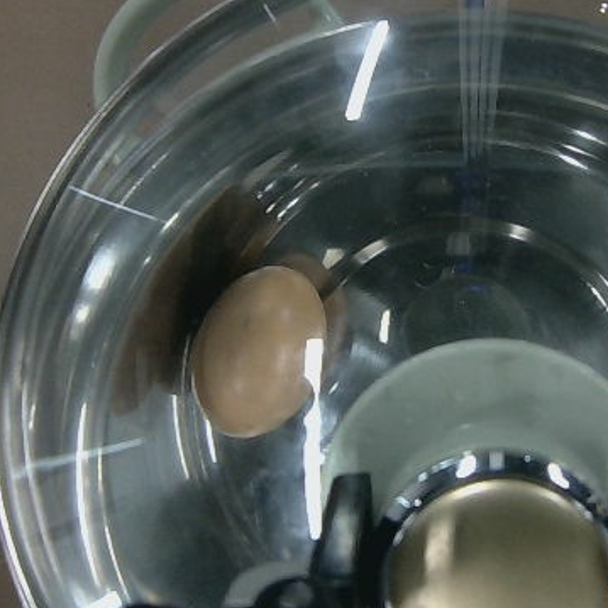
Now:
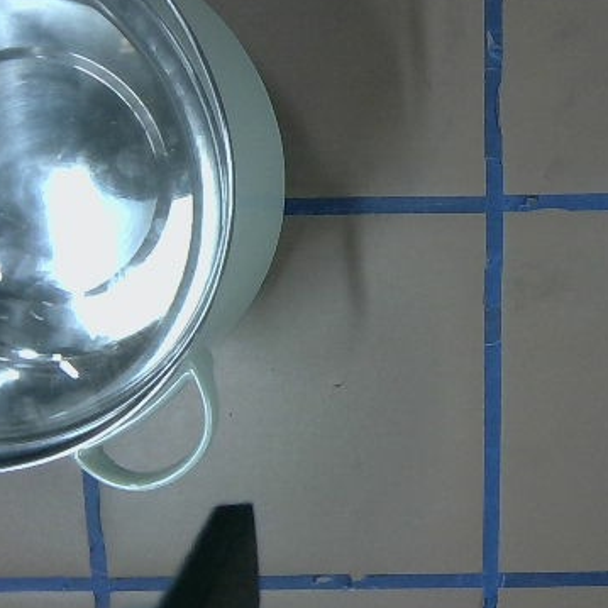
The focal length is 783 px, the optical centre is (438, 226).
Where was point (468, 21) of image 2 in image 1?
out of view
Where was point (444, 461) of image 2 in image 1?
out of view
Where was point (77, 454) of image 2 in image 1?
out of view
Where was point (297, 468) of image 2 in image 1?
out of view
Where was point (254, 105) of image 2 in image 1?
out of view
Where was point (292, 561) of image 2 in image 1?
out of view
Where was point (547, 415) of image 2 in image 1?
out of view
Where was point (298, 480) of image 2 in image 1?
out of view
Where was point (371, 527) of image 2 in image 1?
out of view
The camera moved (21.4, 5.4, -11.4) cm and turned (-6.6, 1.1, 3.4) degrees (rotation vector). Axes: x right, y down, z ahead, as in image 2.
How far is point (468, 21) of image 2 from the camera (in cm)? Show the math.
In image 1: out of view, so can't triangulate
Depth ≈ 43.6 cm
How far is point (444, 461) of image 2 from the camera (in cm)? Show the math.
In image 1: out of view, so can't triangulate
Depth ≈ 47.9 cm
